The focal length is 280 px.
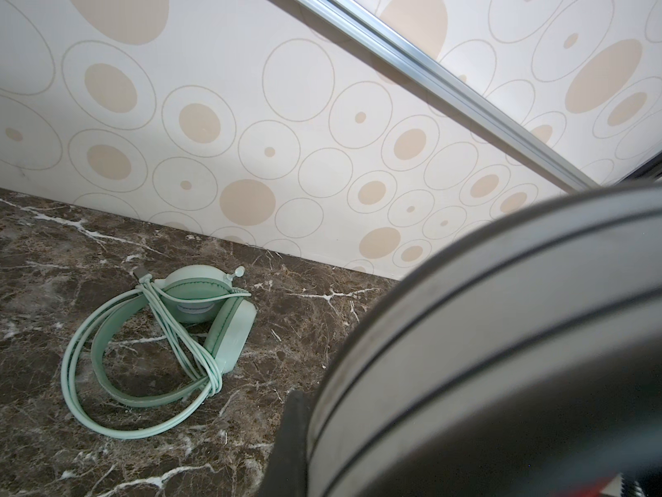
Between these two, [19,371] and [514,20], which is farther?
[514,20]

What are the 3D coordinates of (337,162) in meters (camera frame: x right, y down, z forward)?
(0.010, -0.146, 0.506)

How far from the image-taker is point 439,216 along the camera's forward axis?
0.667 metres

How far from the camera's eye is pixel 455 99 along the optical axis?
42.3cm

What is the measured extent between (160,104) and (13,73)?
16.1 centimetres

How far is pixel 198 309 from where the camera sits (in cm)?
38.5

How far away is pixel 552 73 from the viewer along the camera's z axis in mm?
464

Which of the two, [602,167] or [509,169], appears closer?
[509,169]

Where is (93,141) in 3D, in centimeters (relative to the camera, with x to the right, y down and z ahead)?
(-35.3, -14.8, 38.8)

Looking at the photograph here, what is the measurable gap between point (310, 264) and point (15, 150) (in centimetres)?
52.5

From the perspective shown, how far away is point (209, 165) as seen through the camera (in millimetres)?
457

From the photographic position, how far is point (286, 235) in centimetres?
61.0

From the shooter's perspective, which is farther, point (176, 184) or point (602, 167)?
point (602, 167)

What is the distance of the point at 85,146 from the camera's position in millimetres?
390

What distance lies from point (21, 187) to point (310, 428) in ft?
1.984

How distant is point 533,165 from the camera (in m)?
0.605

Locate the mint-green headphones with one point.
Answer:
(178, 335)

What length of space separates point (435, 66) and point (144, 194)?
0.494 metres
